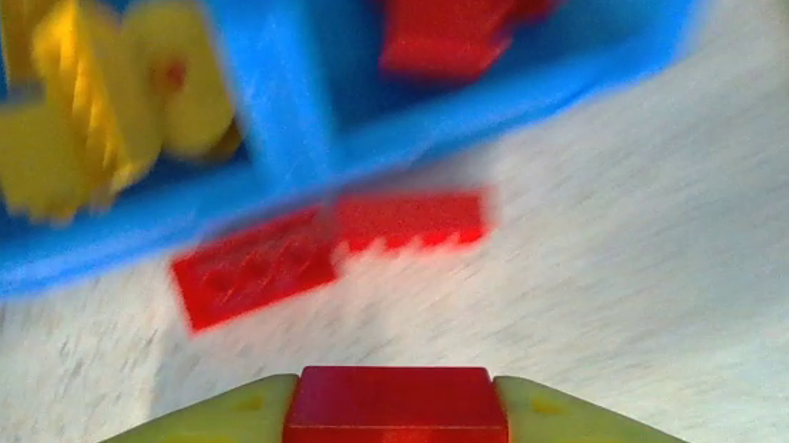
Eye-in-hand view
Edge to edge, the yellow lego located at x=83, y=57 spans 3.2 cm.
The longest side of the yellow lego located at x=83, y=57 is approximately 6.8 cm.
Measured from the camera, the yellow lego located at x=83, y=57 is 19.6 cm away.
